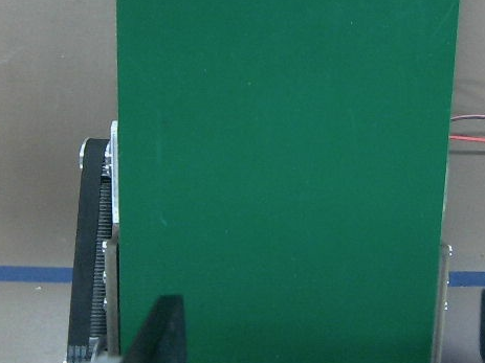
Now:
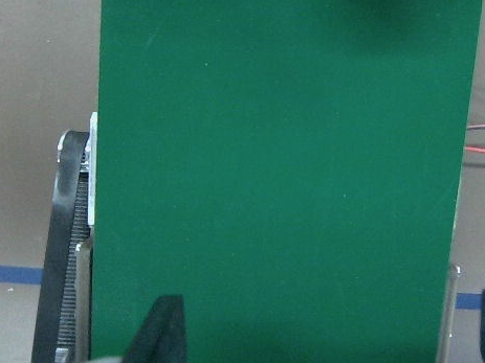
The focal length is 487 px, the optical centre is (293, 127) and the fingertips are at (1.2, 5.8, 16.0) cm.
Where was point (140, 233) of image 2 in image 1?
[161, 231]
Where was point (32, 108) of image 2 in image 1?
[51, 119]
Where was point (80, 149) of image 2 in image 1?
[100, 155]
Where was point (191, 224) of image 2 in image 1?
[206, 220]
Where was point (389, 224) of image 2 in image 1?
[384, 213]
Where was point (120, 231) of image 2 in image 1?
[143, 229]
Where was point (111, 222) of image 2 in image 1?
[134, 220]
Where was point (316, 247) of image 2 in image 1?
[319, 241]
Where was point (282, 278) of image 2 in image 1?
[290, 272]
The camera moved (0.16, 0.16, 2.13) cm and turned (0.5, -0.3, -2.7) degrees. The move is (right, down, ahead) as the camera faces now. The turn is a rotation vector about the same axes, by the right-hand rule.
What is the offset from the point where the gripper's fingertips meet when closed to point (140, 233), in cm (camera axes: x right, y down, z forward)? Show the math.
In image 1: (161, 231)
Lens distortion: small
Without the rotation = (161, 231) rotated by (-0.5, 0.3, 2.7) degrees = (159, 229)
Disparity in x = 159 − 140 = 19 px
Pixels from centre = 159 − 293 = -134 px
Depth = (focal length × move right − pixels from centre × move ahead) / disparity = (487 × 0.16 − (-134) × 2.13) / 19 = (77.92 − (-285.42)) / 19 = 363.34 / 19 = 19.1 cm
Right of the camera = (x − centre x) × depth / focal length = (140 − 293) × 19.1 / 487 = -6.0 cm
Down from the camera = (y − centre y) × depth / focal length = (233 − 127) × 19.1 / 487 = 4.2 cm
Offset = (right, down, depth) − fingertips = (-6.0, 4.2, 19.1) − (1.2, 5.8, 16.0) = (-7.2, -1.6, 3.1) cm
Is that point where the fingertips would close? no
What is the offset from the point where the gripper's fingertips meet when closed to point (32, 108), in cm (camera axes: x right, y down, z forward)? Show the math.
In image 1: (51, 119)
Lens distortion: small
Without the rotation = (51, 119) rotated by (-0.5, 0.3, 2.7) degrees = (55, 112)
Disparity in x = 55 − 32 = 23 px
Pixels from centre = 55 − 293 = -238 px
Depth = (focal length × move right − pixels from centre × move ahead) / disparity = (487 × 0.16 − (-238) × 2.13) / 23 = (77.92 − (-506.94)) / 23 = 584.86 / 23 = 25.4 cm
Right of the camera = (x − centre x) × depth / focal length = (32 − 293) × 25.4 / 487 = -13.6 cm
Down from the camera = (y − centre y) × depth / focal length = (108 − 127) × 25.4 / 487 = -1.0 cm
Offset = (right, down, depth) − fingertips = (-13.6, -1.0, 25.4) − (1.2, 5.8, 16.0) = (-14.8, -6.8, 9.4) cm
Is that point where the fingertips would close? no
